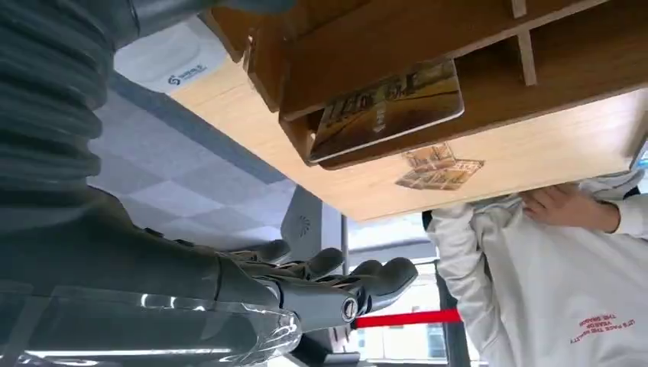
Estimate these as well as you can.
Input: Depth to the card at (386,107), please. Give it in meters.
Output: 0.119 m
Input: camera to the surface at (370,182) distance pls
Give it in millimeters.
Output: 483 mm
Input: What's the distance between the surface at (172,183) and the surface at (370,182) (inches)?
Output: 76.0 in
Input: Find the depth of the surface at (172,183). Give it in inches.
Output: 83.1 in
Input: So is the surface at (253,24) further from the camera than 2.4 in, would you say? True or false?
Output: true
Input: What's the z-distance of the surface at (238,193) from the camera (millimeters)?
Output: 2261 mm
